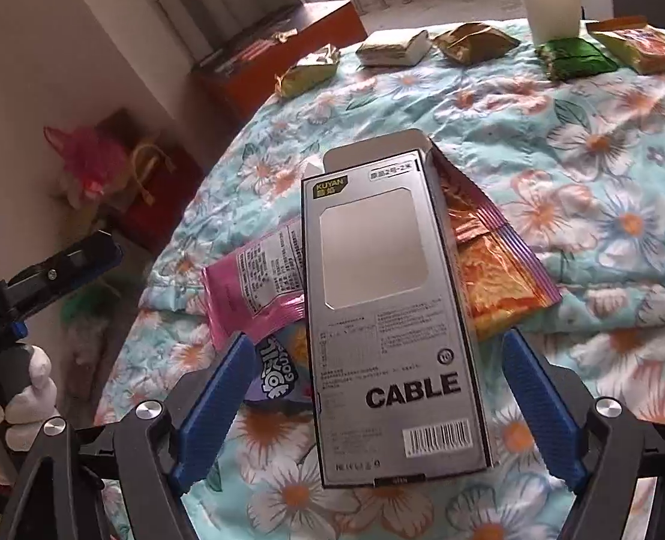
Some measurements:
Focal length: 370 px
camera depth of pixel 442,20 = 143.6cm.
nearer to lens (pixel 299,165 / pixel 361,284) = Pixel 361,284.
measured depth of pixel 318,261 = 20.9cm.
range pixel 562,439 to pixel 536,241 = 15.0cm.
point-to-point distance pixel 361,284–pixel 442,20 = 181.0cm.
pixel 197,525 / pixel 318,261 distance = 19.9cm.
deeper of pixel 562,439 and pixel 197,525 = Pixel 197,525.
